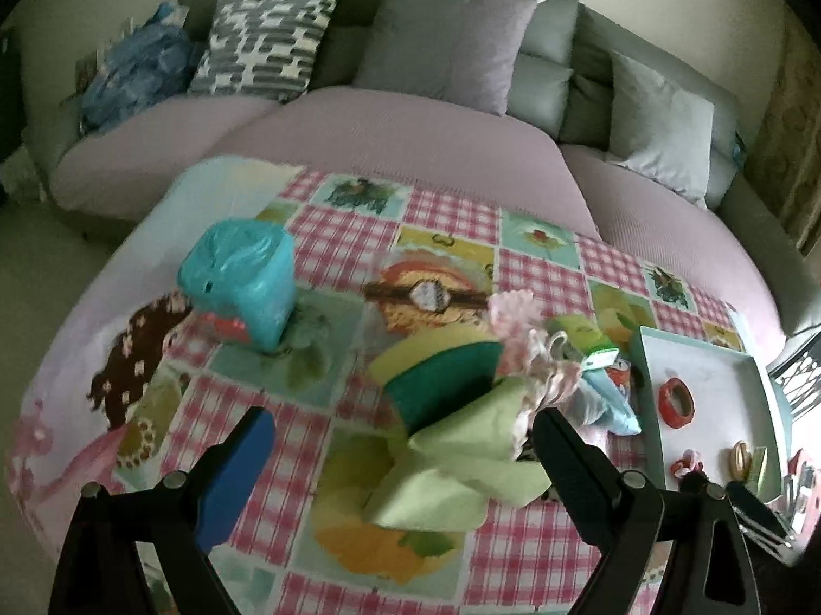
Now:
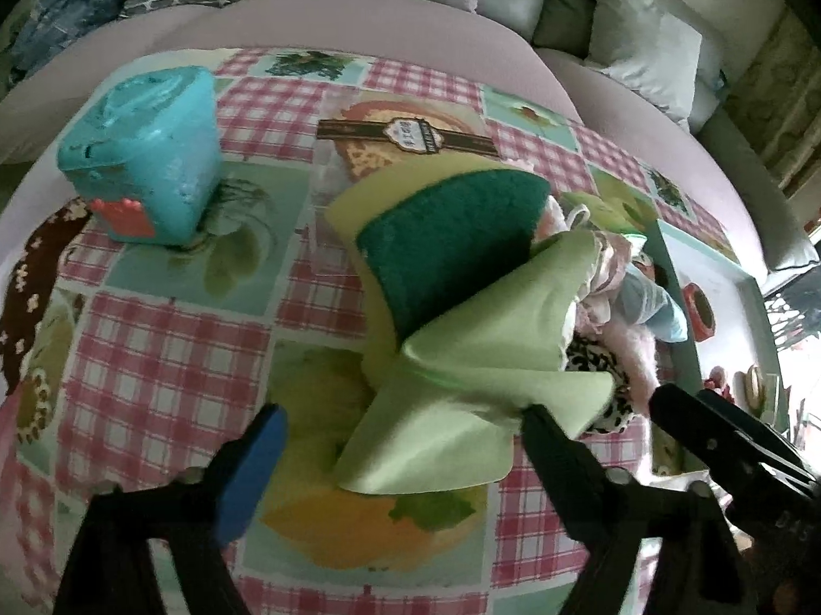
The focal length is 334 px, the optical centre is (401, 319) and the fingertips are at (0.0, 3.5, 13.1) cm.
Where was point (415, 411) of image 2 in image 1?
[417, 477]
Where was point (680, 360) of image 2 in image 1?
[649, 446]
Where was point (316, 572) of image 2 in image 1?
[342, 575]
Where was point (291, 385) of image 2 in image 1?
[341, 455]
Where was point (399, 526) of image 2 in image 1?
[402, 551]
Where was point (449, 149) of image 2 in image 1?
[453, 307]
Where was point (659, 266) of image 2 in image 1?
[636, 368]
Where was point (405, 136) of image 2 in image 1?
[424, 298]
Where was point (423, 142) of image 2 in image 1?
[435, 302]
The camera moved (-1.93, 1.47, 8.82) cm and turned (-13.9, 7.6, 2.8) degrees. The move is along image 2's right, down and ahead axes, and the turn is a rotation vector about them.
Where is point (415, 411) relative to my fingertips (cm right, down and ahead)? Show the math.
In image 1: (417, 477)
Lens distortion: too large to triangulate
Estimated depth ~ 10.3 cm
Right of the camera = (x - centre x) * depth / focal length = (415 - 401) * 10.3 / 334 = 0.4 cm
Down from the camera = (y - centre y) * depth / focal length = (411 - 319) * 10.3 / 334 = 2.8 cm
Offset = (right, down, depth) - fingertips = (0.4, 2.8, 10.3) - (0.0, 3.5, 13.1) = (0.4, -0.7, -2.8) cm
Would closing now pinch that exact spot? maybe
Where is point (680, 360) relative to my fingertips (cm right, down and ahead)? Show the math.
In image 1: (649, 446)
Lens distortion: too large to triangulate
Estimated depth ~ 19.6 cm
Right of the camera ~ 22.4 cm
Down from the camera ~ 3.3 cm
Offset = (right, down, depth) - fingertips = (22.4, 3.3, 19.6) - (0.0, 3.5, 13.1) = (22.4, -0.2, 6.5) cm
Would closing now pinch that exact spot? no
